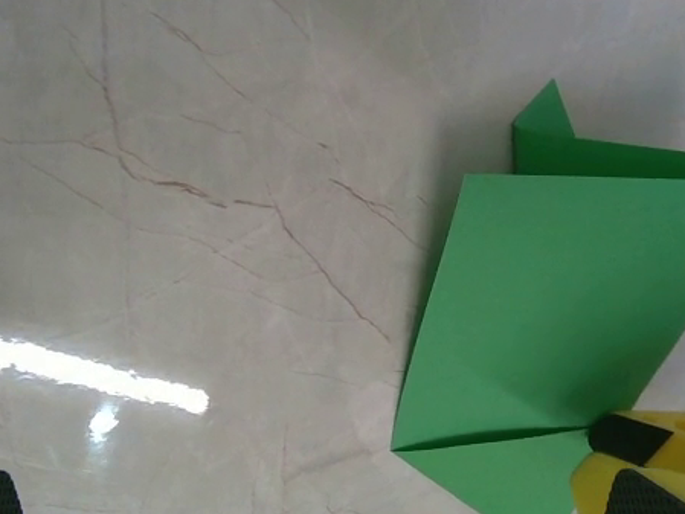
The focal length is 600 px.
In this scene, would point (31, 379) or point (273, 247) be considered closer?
point (31, 379)

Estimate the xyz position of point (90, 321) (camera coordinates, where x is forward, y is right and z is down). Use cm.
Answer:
(12.1, -5.2, 1.3)

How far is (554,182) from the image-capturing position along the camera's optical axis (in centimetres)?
15.6

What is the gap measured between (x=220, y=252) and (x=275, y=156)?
0.024m

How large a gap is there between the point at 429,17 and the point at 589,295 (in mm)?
96

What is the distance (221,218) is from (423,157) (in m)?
0.055

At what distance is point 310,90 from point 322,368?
0.245 feet

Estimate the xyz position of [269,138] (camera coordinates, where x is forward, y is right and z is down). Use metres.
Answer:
(0.127, -0.016, -0.025)

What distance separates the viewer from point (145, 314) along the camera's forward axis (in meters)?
0.128

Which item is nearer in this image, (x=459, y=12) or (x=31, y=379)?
(x=31, y=379)

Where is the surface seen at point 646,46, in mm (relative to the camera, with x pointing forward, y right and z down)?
(183, 89, -62)

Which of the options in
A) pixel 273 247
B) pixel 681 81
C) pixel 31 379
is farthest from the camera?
pixel 681 81

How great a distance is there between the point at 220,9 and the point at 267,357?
0.269ft

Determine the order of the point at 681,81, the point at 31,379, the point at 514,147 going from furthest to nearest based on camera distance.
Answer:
1. the point at 681,81
2. the point at 514,147
3. the point at 31,379

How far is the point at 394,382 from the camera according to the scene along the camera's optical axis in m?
0.183

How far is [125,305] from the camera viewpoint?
0.124 metres

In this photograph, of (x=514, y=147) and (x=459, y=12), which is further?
(x=514, y=147)

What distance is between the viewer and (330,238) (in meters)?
0.147

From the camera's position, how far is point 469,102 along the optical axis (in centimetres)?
15.4

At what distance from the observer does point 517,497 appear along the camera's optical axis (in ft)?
0.772

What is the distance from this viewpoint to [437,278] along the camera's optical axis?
0.550 ft

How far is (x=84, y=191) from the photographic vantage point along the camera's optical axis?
11.0 centimetres

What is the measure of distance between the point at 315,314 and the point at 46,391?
66 millimetres
